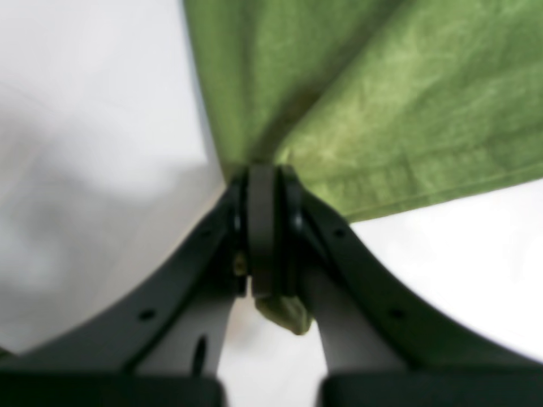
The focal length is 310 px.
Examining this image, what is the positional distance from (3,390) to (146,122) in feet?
0.441

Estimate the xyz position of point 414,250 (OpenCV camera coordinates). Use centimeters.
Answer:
(7.4, 2.4, 15.9)

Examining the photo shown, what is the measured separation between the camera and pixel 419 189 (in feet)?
0.493

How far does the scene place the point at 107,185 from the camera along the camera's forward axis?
0.155 meters

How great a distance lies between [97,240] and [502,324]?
0.211m

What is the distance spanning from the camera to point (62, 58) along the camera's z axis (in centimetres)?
15.3

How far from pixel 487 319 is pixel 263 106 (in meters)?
0.155

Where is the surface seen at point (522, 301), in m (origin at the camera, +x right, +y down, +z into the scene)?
(0.129, 0.050, 0.157)

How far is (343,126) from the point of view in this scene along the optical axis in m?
0.139

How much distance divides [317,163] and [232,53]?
65 mm

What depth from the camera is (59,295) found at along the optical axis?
6.16 inches

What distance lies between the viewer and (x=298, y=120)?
141mm

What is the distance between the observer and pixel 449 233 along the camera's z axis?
0.158m

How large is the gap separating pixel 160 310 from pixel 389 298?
46mm

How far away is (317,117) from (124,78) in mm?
98

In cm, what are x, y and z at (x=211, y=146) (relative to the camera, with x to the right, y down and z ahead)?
(-3.0, -2.8, 15.4)

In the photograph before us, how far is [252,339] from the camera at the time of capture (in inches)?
6.20

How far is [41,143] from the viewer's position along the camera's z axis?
15.5cm
